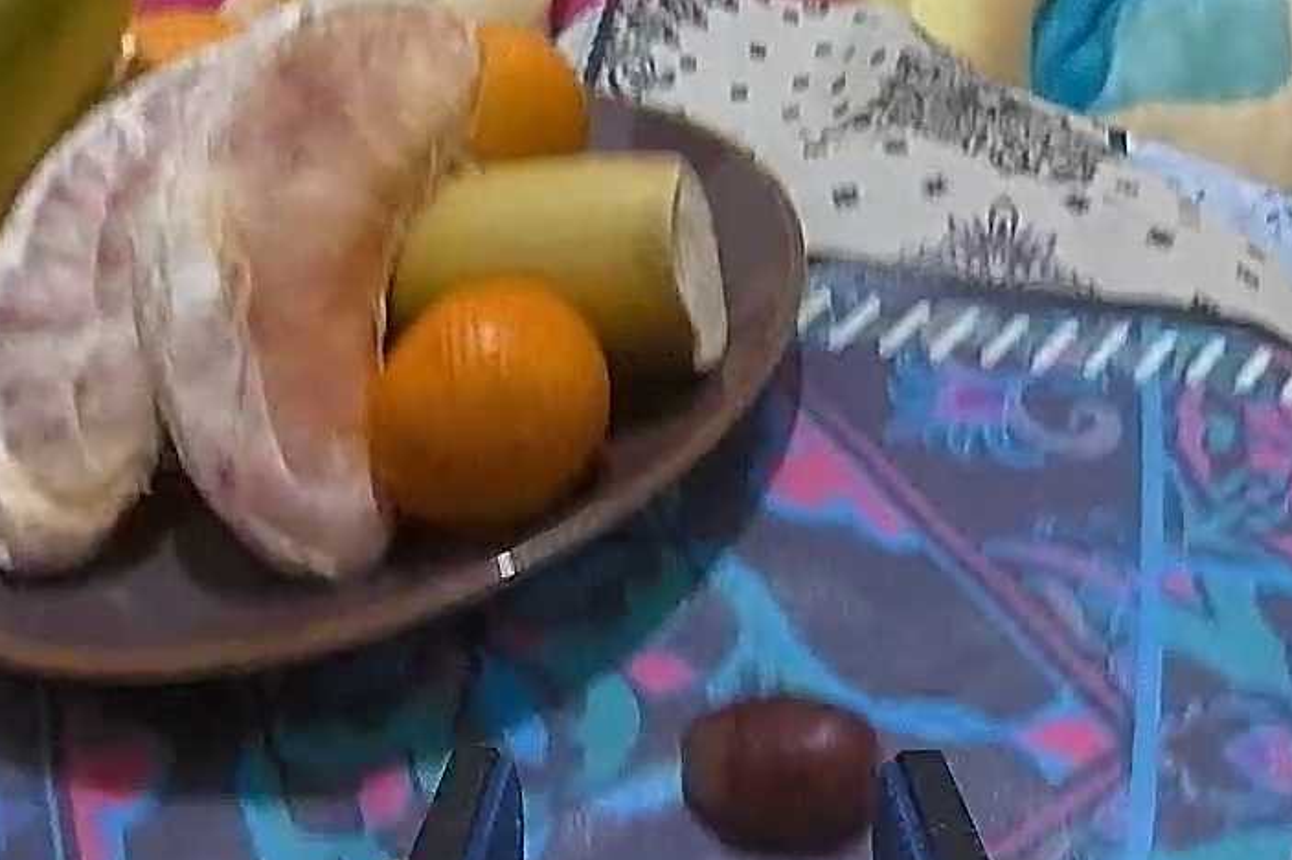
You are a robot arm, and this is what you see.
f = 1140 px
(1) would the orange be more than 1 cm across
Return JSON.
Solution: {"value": true}
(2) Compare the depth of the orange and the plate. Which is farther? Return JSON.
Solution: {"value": "plate"}
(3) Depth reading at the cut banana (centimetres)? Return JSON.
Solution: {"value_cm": 17.3}
